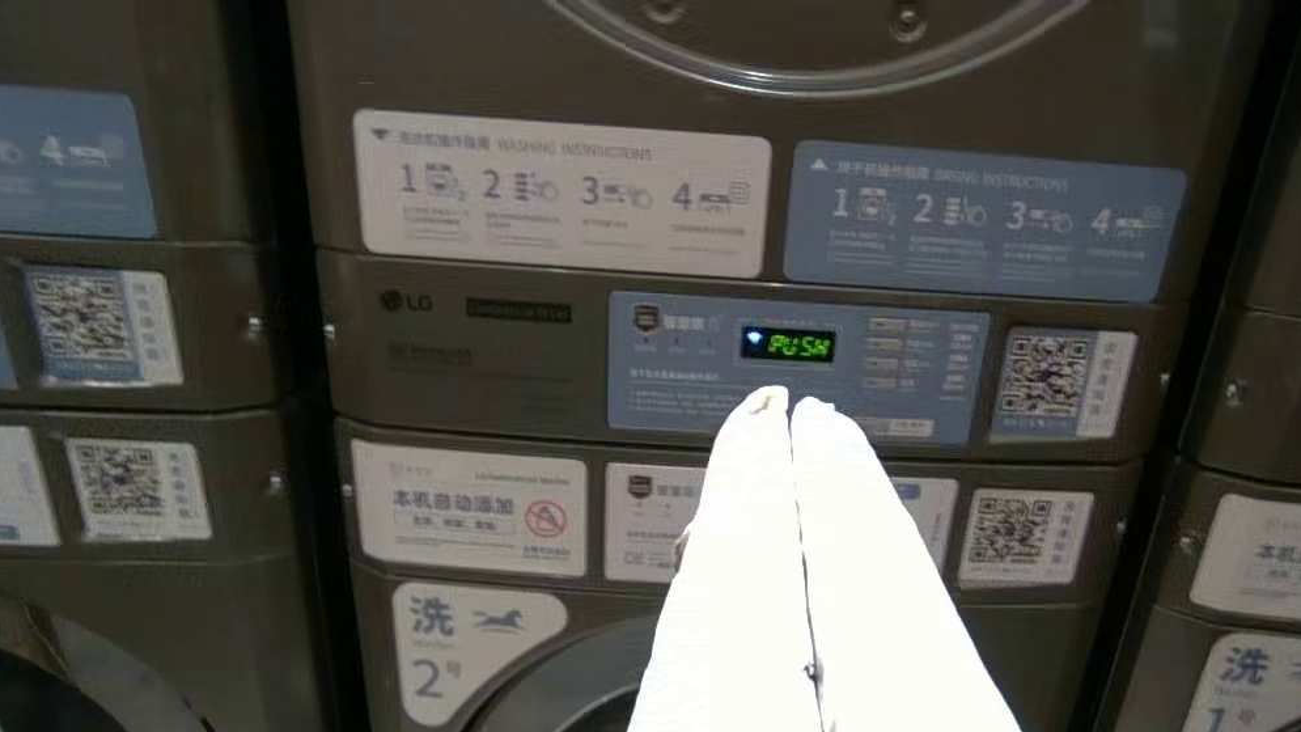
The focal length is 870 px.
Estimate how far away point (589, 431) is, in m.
0.666
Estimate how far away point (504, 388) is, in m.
0.653
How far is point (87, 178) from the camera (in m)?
0.600
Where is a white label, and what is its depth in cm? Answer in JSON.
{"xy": [484, 187], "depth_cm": 59.5}
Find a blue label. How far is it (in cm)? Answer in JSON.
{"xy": [939, 220], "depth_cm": 60.8}
